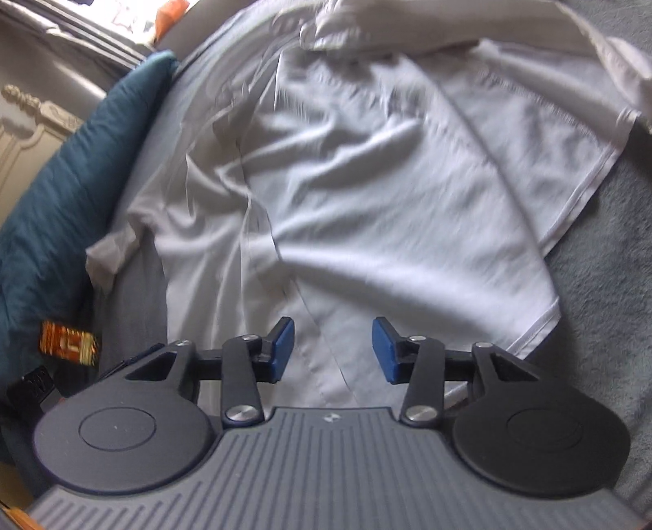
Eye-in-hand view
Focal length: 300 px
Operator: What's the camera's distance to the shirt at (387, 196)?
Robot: 19.3 centimeters from the camera.
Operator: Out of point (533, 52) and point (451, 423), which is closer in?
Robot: Point (451, 423) is nearer the lens.
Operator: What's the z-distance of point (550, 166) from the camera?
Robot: Somewhere near 13.4 centimeters.
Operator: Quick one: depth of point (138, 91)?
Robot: Approximately 69.0 centimeters.
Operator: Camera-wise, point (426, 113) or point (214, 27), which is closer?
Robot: Point (426, 113) is closer to the camera.
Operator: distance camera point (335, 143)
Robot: The depth is 23.1 centimeters.
